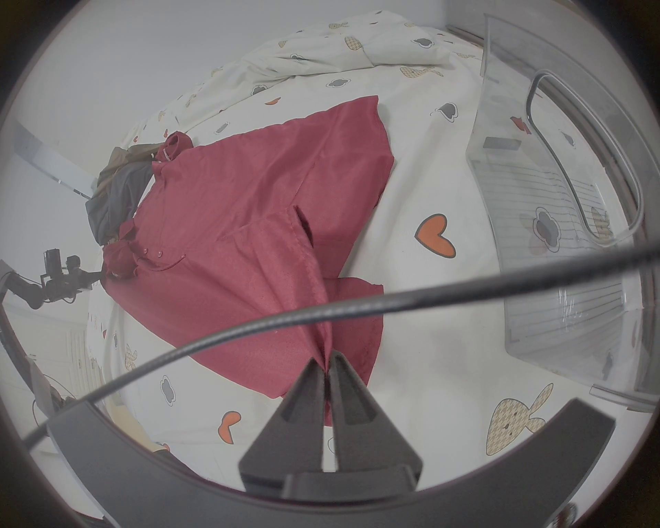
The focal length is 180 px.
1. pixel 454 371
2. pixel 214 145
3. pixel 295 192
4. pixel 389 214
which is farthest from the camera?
pixel 214 145

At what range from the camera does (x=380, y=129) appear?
6.39 inches

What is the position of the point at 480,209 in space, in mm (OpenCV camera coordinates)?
(144, -52, 134)

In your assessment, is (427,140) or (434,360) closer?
(434,360)

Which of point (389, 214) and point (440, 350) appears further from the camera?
point (389, 214)

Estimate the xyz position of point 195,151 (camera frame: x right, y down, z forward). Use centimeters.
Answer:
(-27.8, -23.4, 27.6)

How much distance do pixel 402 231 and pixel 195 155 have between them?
0.410 metres

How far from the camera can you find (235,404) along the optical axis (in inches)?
5.62

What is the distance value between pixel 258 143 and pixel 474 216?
0.977 ft

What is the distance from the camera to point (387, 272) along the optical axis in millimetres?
142

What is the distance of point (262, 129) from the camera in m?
0.242

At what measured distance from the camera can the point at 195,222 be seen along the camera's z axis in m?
0.225

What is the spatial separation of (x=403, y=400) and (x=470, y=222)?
0.534 feet

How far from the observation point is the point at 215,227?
20.3cm

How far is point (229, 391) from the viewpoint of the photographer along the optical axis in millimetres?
148

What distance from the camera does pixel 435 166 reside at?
15.5 cm

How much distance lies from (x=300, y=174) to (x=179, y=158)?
1.089 feet

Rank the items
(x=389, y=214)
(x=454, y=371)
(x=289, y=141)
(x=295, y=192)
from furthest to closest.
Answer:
(x=289, y=141) → (x=295, y=192) → (x=389, y=214) → (x=454, y=371)

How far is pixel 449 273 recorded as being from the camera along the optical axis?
0.129 meters

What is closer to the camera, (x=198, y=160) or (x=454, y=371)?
(x=454, y=371)

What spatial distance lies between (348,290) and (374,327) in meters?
0.034

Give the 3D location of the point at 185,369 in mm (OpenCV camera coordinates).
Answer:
(-189, 137, 171)

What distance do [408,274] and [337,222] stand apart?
0.235 ft
